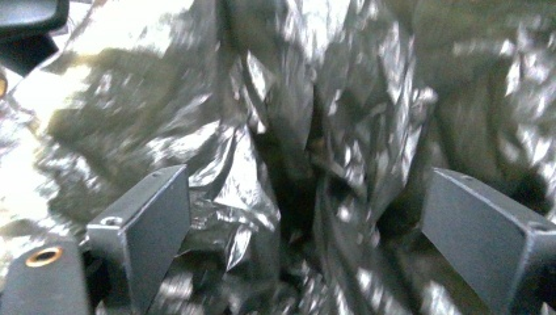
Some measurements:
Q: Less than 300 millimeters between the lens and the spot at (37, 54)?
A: no
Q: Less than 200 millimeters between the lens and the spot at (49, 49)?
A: no
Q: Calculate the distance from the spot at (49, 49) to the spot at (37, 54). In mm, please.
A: 15 millimeters
